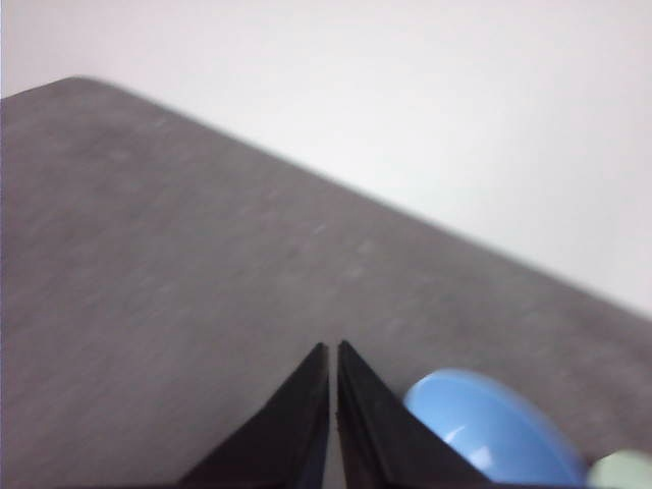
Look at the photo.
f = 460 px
With respect to the gripper tips, the lateral displacement of the bowl seen at [488, 427] is 113 mm right.
Along where the gripper points, the separation between its tips and the bowl seen at [488, 427] is 170 mm.
The plate seen at [623, 471] sits 406 mm from the gripper's fingertips.
To line up on the bowl seen at [488, 427], the camera view shows the gripper should go down.
